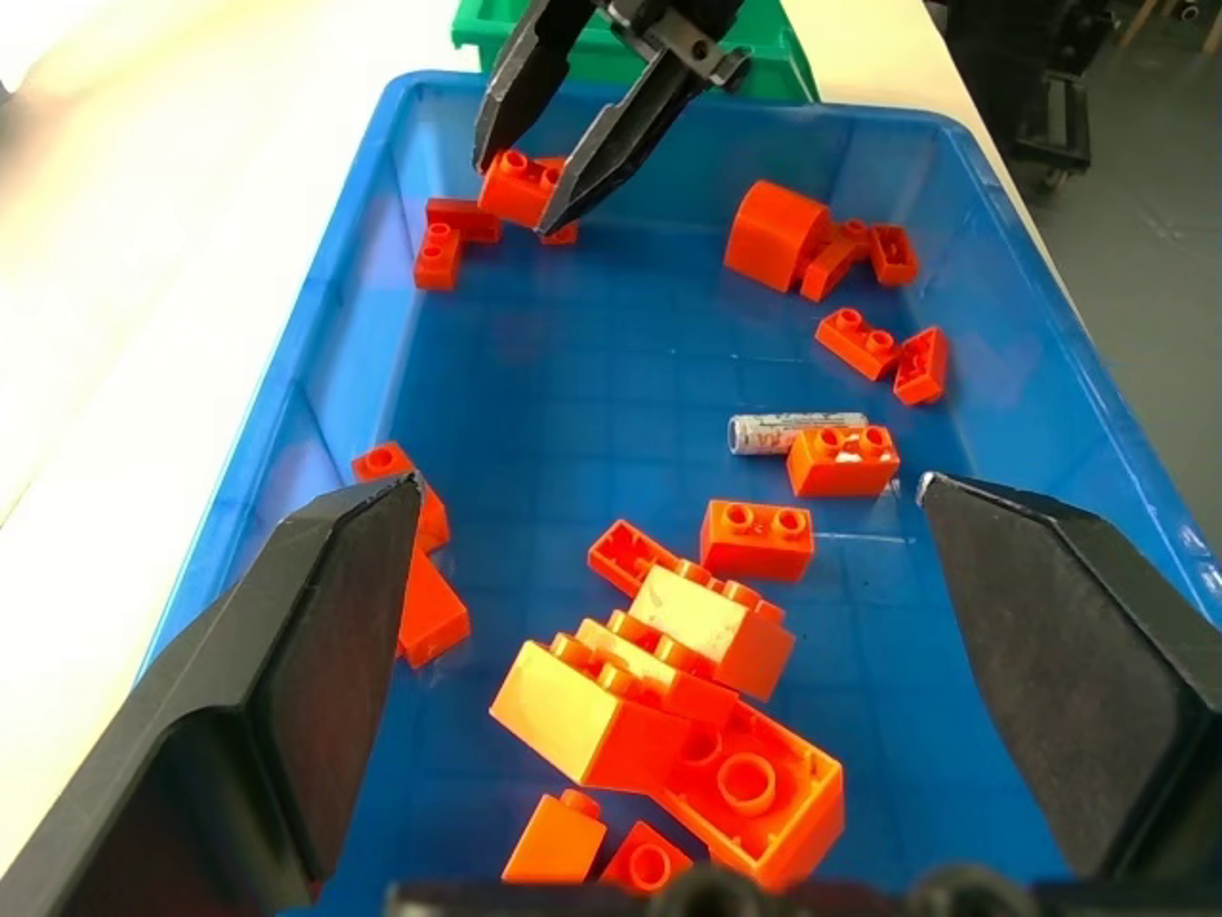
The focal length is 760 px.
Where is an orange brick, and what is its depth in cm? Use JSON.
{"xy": [749, 539], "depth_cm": 22.1}
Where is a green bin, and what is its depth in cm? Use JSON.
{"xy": [774, 58], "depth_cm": 31.3}
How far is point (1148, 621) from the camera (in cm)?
6.5
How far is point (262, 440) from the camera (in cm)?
18.0
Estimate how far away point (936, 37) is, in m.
0.516
